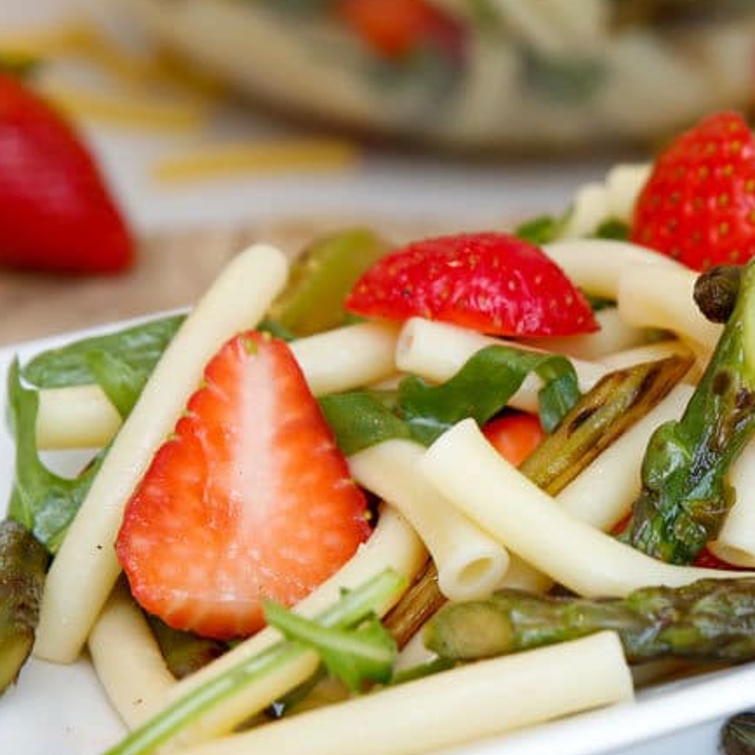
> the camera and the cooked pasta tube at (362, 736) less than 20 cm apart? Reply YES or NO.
NO
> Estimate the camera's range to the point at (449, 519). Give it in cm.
38.6 cm
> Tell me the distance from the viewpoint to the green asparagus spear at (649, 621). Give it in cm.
37.3 cm
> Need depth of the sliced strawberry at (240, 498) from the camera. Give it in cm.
38.5 cm
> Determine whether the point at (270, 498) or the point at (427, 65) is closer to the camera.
the point at (270, 498)
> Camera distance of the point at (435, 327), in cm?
40.2 cm
